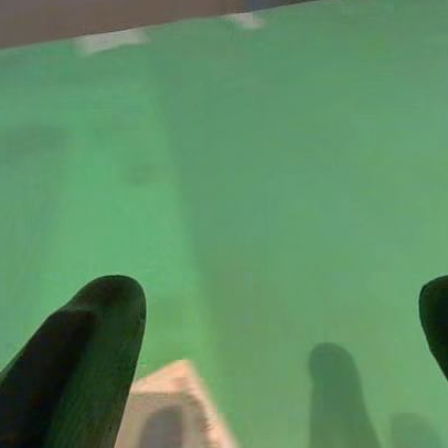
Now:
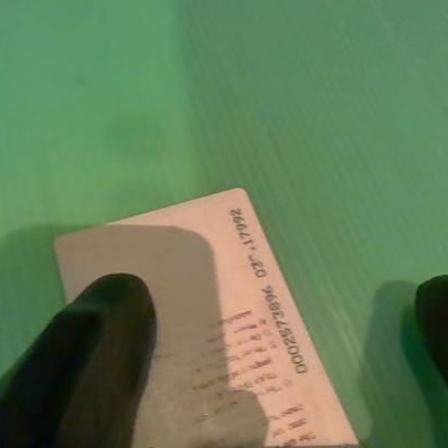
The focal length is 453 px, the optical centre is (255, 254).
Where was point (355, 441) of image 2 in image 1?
out of view
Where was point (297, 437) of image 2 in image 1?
out of view
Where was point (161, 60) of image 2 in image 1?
hidden
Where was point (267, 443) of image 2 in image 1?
out of view
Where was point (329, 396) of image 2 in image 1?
out of view
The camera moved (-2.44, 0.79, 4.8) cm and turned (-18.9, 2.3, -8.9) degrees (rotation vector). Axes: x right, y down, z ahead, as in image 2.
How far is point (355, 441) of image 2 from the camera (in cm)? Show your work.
In image 1: out of view, so can't triangulate
Depth by eye ~ 9.6 cm
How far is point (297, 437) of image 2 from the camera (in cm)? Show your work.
In image 1: out of view, so can't triangulate
Depth by eye ~ 9.4 cm
